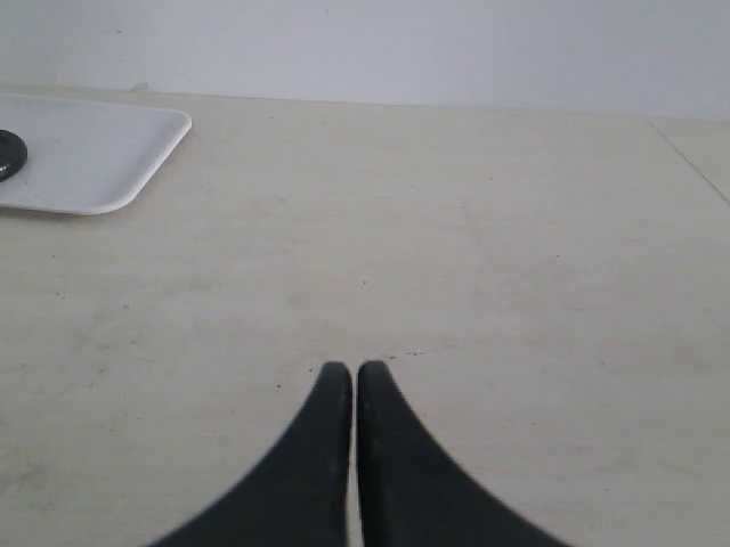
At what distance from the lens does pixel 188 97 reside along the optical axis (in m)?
0.656

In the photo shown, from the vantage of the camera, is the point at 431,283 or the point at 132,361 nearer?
the point at 132,361

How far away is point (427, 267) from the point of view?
414mm

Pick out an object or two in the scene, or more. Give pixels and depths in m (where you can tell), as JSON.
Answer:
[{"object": "plate", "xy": [9, 154]}, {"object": "tray", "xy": [104, 154], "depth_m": 0.527}]

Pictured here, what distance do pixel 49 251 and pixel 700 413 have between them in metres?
0.432

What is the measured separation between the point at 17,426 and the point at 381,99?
502 millimetres

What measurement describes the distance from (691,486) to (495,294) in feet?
0.518

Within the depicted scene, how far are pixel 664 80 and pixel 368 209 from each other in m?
0.412

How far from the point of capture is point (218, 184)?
49.7cm

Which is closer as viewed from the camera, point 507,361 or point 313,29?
point 507,361

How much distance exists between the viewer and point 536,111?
0.676 m

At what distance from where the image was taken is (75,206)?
1.470 ft

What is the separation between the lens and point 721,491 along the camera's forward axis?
0.278 meters

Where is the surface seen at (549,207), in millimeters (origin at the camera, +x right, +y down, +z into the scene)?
(163, -37, 495)

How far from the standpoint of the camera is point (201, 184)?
1.624 feet

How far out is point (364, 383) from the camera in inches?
4.15

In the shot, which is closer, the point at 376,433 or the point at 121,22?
the point at 376,433

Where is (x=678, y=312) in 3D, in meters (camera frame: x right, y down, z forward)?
(0.215, 0.043, 0.387)
